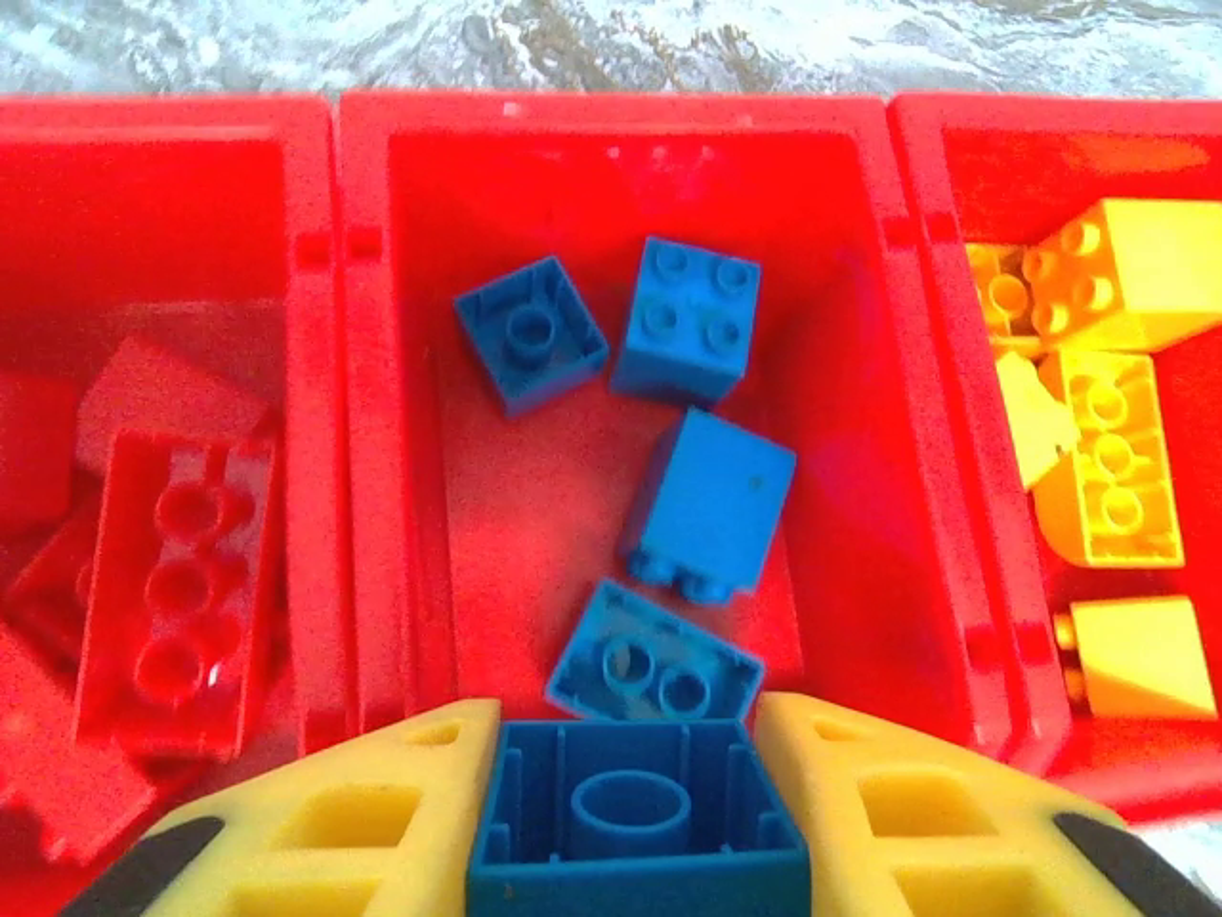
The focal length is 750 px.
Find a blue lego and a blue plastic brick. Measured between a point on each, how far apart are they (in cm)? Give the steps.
Blue lego: pixel (634, 663), depth ≈ 19.0 cm
Blue plastic brick: pixel (613, 820), depth ≈ 7.2 cm
Difference across the image ≈ 1.8 cm
Depth difference = 19.0 - 7.2 = 11.8 cm
Distance = sqrt(difference across the image^2 + depth difference^2) = sqrt(1.8^2 + 11.8^2) = 11.9 cm
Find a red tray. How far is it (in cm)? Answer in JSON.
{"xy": [999, 170], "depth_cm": 18.7}
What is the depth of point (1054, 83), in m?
0.28
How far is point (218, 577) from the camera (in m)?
0.15
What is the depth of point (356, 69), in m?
0.24
